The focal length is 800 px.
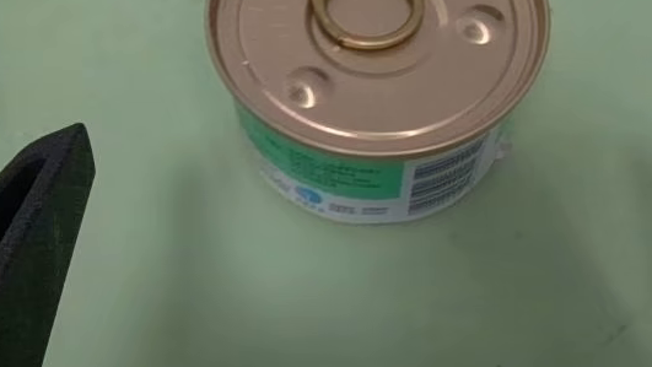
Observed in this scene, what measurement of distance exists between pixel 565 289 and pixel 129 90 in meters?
0.110

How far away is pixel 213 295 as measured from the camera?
0.549 ft

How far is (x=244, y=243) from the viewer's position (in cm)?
17.2

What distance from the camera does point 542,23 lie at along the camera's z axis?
6.07 inches

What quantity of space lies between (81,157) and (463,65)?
0.075 m

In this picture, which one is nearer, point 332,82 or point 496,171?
point 332,82

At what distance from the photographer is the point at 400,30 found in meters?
0.156

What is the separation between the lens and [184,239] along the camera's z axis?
17.4cm

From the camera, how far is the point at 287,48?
0.155 m

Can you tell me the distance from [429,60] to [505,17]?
0.018 m

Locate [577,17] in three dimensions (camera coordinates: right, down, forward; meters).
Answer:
(0.062, -0.041, 0.198)

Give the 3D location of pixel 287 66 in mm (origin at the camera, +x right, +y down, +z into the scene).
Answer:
(-7, -22, 153)

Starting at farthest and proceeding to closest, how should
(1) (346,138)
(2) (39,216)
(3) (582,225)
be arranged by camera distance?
(3) (582,225), (1) (346,138), (2) (39,216)

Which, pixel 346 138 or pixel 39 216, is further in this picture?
pixel 346 138

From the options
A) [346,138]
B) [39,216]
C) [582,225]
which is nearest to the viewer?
[39,216]

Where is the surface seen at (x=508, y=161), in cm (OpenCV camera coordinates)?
(4.1, -0.5, 18.0)

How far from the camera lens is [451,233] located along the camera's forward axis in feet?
0.564

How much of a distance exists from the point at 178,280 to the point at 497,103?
0.247 feet

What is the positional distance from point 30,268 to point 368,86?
0.077 m

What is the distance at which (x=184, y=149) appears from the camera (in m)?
0.184

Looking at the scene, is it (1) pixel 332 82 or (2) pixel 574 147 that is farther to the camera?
(2) pixel 574 147

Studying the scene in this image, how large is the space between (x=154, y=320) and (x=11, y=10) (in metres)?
0.095

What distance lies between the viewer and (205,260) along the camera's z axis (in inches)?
6.73
